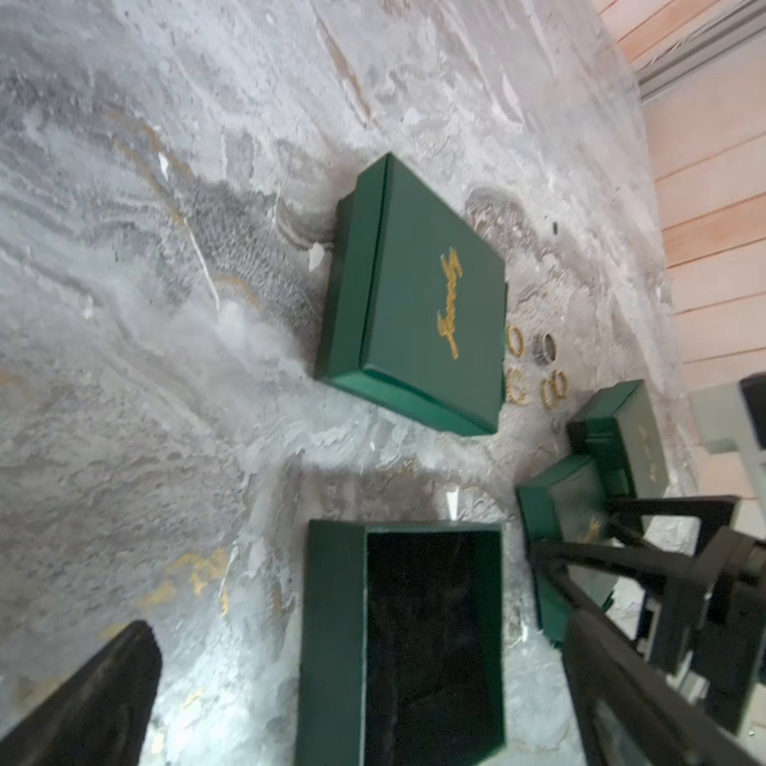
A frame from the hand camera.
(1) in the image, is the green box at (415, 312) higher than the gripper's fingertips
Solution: yes
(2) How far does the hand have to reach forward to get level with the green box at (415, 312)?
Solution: 0.092 meters
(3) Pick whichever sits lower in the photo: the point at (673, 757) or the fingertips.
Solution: the point at (673, 757)
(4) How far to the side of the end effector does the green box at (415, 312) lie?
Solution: 0.021 meters right
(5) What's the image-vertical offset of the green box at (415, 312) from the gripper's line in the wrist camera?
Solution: 0.041 meters up
